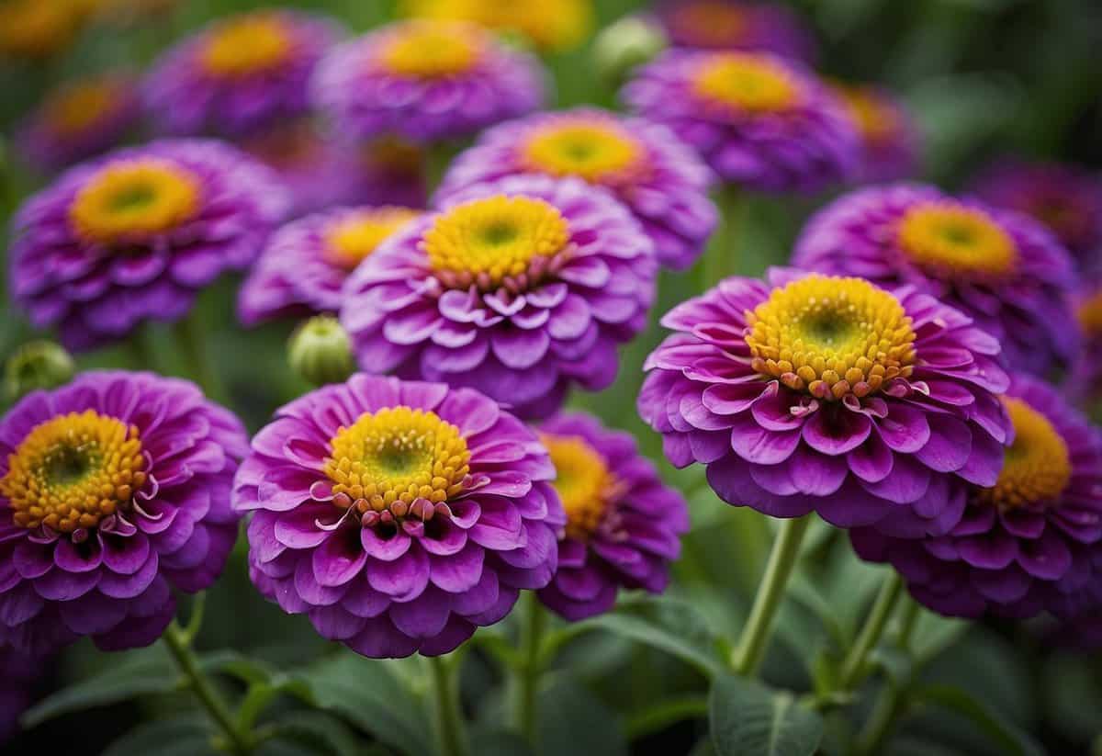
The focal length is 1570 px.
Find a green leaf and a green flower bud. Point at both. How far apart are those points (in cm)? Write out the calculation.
Green leaf: pixel (667, 629), depth: about 31.5 cm
Green flower bud: pixel (320, 352), depth: about 32.3 cm
Offset in the image plane: about 9.0 cm
Depth offset = 32.3 - 31.5 = 0.8 cm
Total distance = sqrt(offset in the image plane^2 + depth offset^2) = sqrt(9.0^2 + 0.8^2) = 9.0 cm
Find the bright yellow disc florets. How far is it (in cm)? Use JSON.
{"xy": [832, 336], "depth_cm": 28.1}
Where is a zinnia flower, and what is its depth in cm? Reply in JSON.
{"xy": [830, 401], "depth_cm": 27.3}
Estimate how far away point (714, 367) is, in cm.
27.8
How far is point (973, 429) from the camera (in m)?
0.271
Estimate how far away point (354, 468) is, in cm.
27.2
